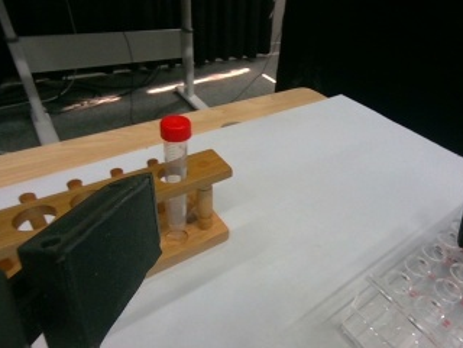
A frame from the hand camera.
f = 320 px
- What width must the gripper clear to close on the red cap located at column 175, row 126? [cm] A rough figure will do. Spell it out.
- two centimetres
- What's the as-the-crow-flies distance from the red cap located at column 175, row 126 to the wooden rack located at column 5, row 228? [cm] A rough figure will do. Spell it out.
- twelve centimetres
